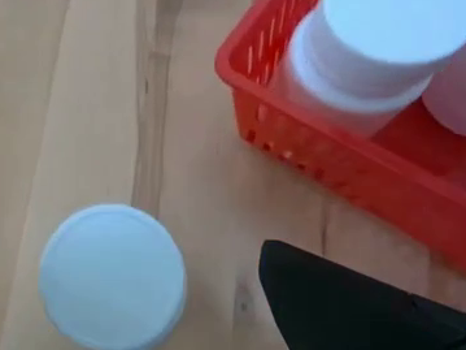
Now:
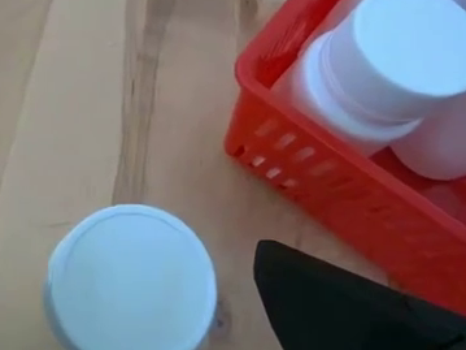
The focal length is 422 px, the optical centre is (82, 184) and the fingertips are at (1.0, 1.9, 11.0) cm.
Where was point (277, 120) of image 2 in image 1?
[266, 106]
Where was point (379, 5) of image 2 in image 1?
out of view
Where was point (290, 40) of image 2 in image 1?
[279, 23]
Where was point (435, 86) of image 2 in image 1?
[420, 51]
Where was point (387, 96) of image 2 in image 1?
[368, 71]
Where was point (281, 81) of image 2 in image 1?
[277, 63]
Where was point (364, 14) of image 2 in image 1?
out of view
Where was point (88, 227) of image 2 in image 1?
[68, 227]
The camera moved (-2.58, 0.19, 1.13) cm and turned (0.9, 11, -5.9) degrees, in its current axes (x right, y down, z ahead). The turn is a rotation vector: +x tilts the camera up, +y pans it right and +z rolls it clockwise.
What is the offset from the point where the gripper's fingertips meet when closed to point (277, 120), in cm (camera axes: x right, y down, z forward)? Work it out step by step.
Same point in image 1: (266, 106)
Lens distortion: small
Without the rotation = (266, 106) rotated by (-0.9, -11, 5.9) degrees = (182, 132)
Disparity in x = 182 - 277 = -95 px
Pixels from centre = 182 - 82 = 100 px
Depth = (focal length * move right - pixels from centre * move ahead) / disparity = (422 * (-2.58) - 100 * 1.13) / (-95) = (-1088.76 - 113) / (-95) = -1201.76 / (-95) = 12.7 cm
Right of the camera = (x - centre x) * depth / focal length = (277 - 82) * 12.7 / 422 = 5.9 cm
Down from the camera = (y - centre y) * depth / focal length = (120 - 184) * 12.7 / 422 = -1.9 cm
Offset = (right, down, depth) - fingertips = (5.9, -1.9, 12.7) - (1.0, 1.9, 11.0) = (4.9, -3.8, 1.7) cm
Would closing now pinch that exact spot? no
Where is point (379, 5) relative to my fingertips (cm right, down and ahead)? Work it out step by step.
Same point in image 1: out of view, so can't triangulate
Depth by eye ≈ 11.3 cm
Right of the camera ≈ 8.1 cm
Down from the camera ≈ -4.9 cm
Offset = (right, down, depth) - fingertips = (8.1, -4.9, 11.3) - (1.0, 1.9, 11.0) = (7.1, -6.8, 0.3) cm
Would closing now pinch that exact spot? no
